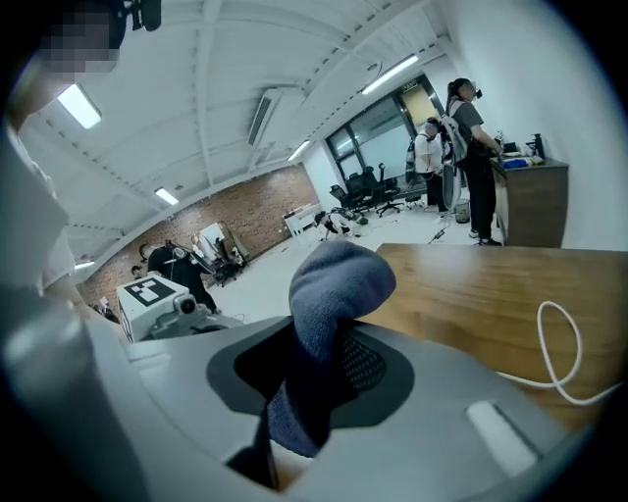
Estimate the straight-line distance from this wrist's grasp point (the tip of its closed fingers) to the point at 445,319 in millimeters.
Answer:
213

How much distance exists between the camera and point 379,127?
2981 mm

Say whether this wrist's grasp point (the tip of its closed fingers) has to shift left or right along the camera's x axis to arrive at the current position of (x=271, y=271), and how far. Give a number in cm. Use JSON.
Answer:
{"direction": "left", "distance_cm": 90.7}

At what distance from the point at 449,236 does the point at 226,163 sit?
15.515ft

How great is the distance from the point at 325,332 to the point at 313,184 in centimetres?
595.5

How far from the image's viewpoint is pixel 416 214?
86.50 inches

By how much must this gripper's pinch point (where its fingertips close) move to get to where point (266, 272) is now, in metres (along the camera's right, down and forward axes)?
(-1.043, 0.512, 2.966)

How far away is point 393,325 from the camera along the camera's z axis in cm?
20.3

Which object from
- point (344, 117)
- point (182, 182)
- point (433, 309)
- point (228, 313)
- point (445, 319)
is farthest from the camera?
point (344, 117)

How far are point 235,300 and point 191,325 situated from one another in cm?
280.4

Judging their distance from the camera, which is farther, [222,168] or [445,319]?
[222,168]

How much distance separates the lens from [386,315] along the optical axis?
22.7 centimetres

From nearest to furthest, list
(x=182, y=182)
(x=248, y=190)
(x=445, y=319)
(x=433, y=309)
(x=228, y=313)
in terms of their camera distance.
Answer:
(x=445, y=319) < (x=433, y=309) < (x=228, y=313) < (x=182, y=182) < (x=248, y=190)

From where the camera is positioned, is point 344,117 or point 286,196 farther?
point 286,196

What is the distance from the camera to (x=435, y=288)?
0.714 ft

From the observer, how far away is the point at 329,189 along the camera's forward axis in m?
5.02

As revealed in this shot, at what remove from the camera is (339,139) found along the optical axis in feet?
13.12

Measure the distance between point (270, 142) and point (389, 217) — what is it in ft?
10.57

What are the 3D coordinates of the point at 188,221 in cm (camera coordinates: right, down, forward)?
(-368.8, -72.1, 353.8)

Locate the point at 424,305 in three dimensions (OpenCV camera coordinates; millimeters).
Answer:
(180, 99, 204)

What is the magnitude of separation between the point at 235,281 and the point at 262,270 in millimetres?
875

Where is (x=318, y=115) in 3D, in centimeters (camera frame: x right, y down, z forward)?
(7.6, -325.4, 299.1)

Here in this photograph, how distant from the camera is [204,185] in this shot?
11.665 ft

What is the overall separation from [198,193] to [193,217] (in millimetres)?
723

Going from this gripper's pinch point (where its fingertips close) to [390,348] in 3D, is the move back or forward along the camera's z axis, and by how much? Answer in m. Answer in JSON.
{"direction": "back", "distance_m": 0.047}

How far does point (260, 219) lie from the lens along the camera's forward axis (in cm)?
464.5

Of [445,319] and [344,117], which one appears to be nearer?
[445,319]
